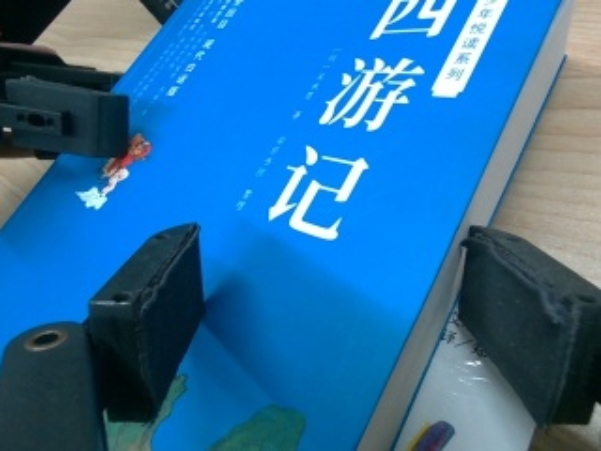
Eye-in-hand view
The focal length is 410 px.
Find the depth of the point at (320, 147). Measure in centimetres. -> Seen from the camera, the point at (320, 147) lies at a depth of 9.7 cm.
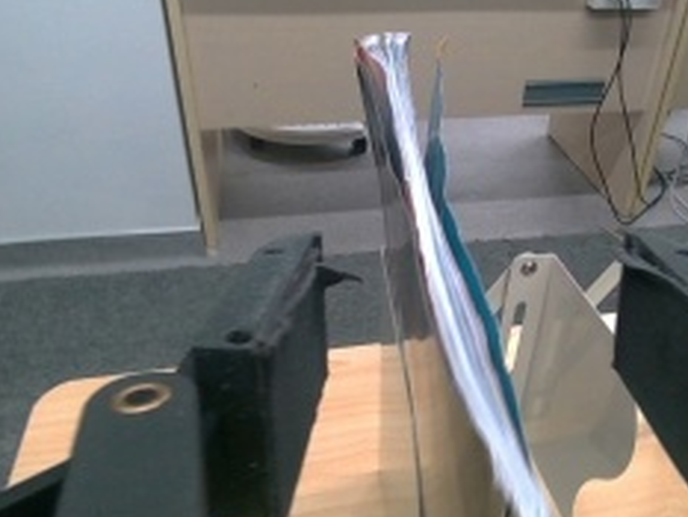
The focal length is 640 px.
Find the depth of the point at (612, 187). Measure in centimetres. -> Seen from the camera, the point at (612, 187) lies at a depth of 180.6 cm.
